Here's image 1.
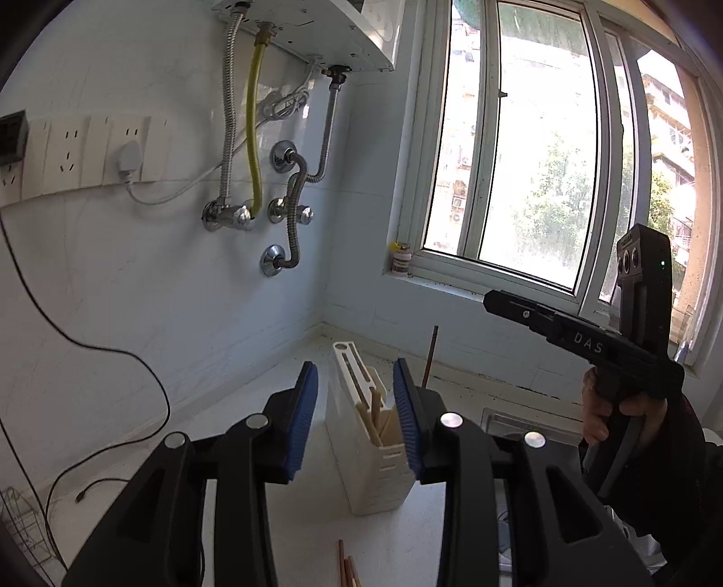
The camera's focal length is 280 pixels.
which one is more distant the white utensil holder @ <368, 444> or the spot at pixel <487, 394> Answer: the spot at pixel <487, 394>
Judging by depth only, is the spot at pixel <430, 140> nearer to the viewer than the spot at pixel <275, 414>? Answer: no
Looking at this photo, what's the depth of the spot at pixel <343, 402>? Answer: approx. 13.8 inches
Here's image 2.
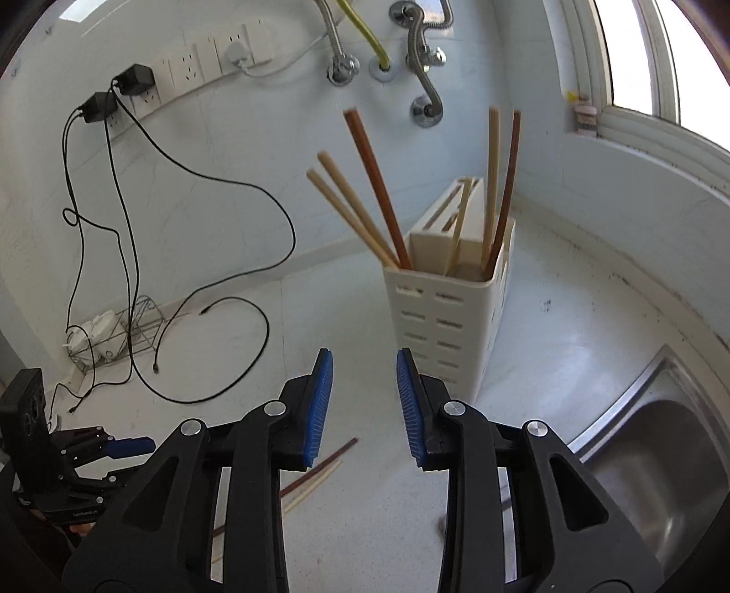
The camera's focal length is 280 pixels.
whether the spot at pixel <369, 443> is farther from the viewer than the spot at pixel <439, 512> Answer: yes
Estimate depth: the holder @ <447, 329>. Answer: approx. 7.5 inches
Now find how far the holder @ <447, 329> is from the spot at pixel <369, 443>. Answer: approx. 6.0 inches
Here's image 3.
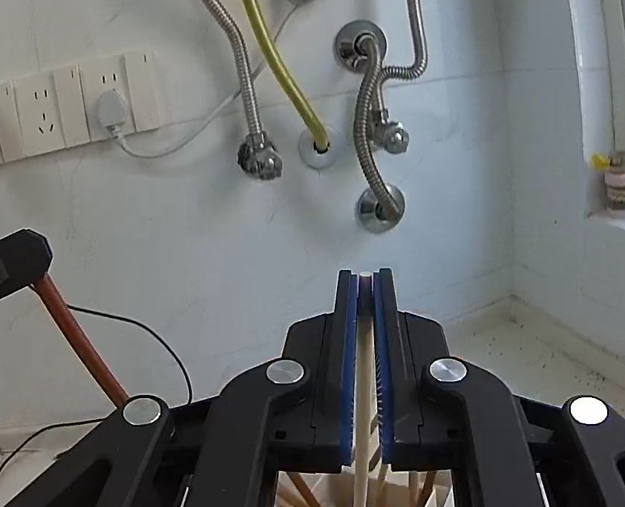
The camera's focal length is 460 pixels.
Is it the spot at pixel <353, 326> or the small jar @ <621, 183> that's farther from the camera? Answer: the small jar @ <621, 183>
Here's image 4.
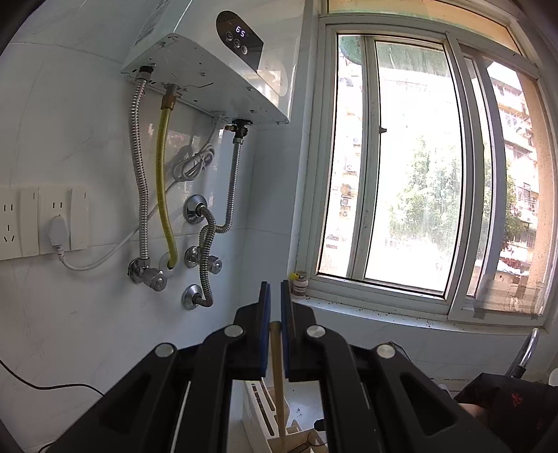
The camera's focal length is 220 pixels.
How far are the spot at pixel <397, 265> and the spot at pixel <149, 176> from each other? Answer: approx. 27.1 inches
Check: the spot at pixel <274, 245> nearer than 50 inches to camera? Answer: yes
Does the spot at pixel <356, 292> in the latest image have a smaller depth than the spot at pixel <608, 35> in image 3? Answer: no
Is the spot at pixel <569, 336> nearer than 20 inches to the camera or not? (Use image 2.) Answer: yes
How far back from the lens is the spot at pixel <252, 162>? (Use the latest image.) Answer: approx. 25.2 inches
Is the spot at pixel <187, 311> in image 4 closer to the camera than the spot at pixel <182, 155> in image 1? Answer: no
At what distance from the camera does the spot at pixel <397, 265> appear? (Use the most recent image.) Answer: approx. 24.0 inches
